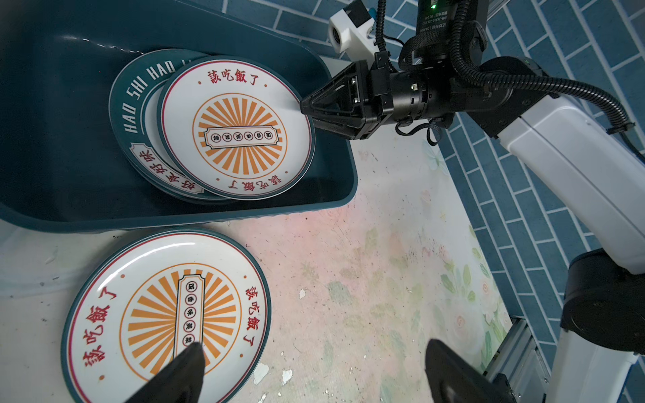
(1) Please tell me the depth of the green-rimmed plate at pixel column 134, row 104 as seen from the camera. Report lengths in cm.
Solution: It's roughly 24.2 centimeters from the lens.
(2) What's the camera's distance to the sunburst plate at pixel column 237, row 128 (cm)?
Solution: 29.2 centimeters, roughly.
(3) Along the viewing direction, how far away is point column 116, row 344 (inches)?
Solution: Close to 8.4 inches.
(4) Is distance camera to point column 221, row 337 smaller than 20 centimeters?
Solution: No
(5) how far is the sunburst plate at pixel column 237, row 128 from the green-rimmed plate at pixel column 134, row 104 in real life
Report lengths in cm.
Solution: The distance is about 10.5 centimeters.
